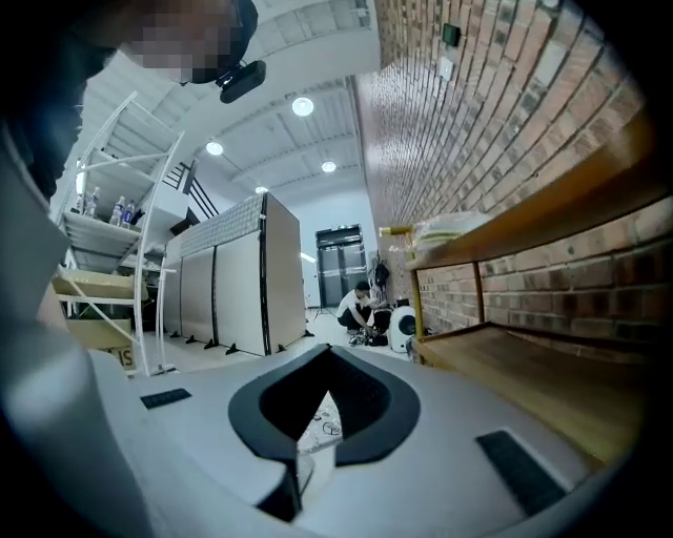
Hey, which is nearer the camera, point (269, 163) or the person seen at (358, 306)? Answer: The person seen at (358, 306).
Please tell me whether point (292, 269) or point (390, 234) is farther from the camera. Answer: Point (292, 269).
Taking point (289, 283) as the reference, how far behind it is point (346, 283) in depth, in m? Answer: 4.10 m.
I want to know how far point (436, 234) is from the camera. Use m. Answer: 0.22 m.
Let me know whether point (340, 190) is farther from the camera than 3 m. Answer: Yes.
